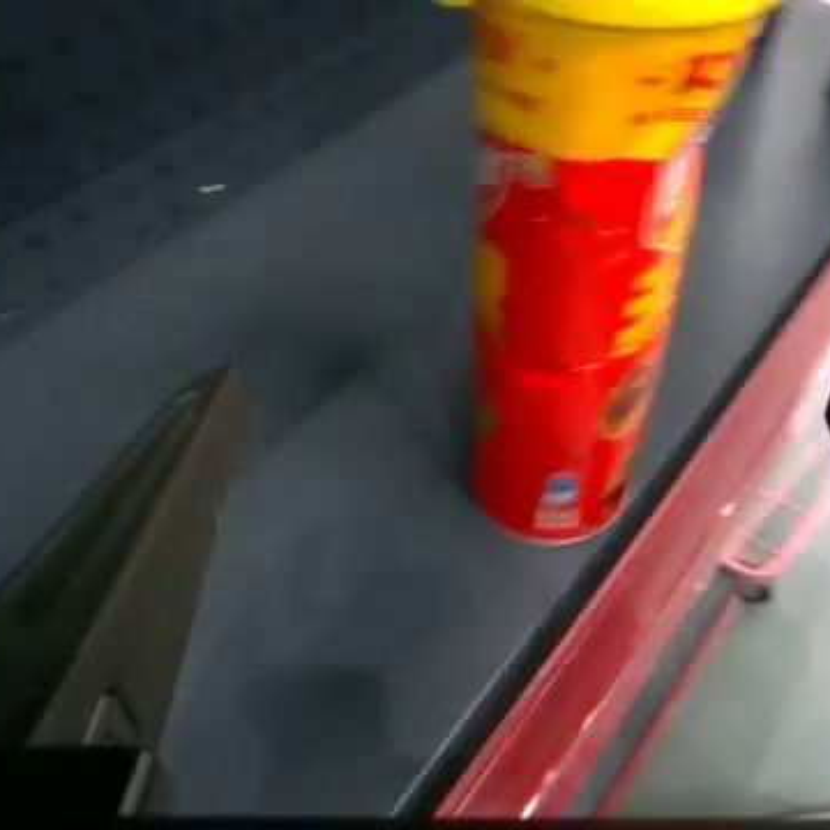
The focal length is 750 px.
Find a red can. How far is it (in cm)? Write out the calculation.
Position in the image: (561, 418)
Endpoints: (478, 432), (636, 442)
Span in pixels = √((636 - 478)² + (442 - 432)²) = 158 px
Real span ≈ 5.6 cm
Distance from the camera = focal length × real span / span in pixels = 750 × 5.6 / 158 = 26.6 cm
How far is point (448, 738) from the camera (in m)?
0.251
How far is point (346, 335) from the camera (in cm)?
37.3
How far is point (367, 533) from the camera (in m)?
0.302
